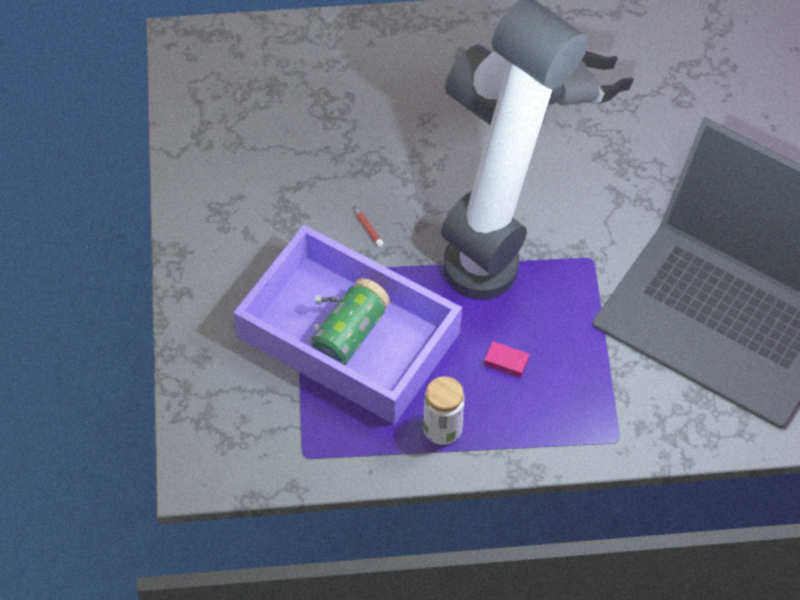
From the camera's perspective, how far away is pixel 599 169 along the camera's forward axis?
3.075 m

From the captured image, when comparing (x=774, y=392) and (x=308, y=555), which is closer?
(x=774, y=392)

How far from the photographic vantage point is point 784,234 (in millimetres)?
2886

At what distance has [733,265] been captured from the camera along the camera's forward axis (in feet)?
9.690

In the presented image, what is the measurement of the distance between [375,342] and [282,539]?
78.3 centimetres

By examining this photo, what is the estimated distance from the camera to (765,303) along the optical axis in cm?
291.3

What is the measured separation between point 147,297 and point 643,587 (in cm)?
158.4

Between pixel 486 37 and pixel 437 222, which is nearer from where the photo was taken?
pixel 437 222

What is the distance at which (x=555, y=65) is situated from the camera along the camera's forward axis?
2544 mm

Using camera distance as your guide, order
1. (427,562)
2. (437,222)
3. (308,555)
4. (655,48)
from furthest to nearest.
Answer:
1. (308,555)
2. (655,48)
3. (437,222)
4. (427,562)

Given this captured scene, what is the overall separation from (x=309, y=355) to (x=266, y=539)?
83.9cm

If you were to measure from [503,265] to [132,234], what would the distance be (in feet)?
4.204

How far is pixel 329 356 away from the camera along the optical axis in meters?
2.822

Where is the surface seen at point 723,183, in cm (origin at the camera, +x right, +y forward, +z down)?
(52.5, 290.4, -18.9)

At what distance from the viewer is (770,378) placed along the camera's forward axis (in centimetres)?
283.8

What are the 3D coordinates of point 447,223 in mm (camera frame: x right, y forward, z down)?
(76, 2851, -122)

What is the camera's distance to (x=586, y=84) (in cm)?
283.0
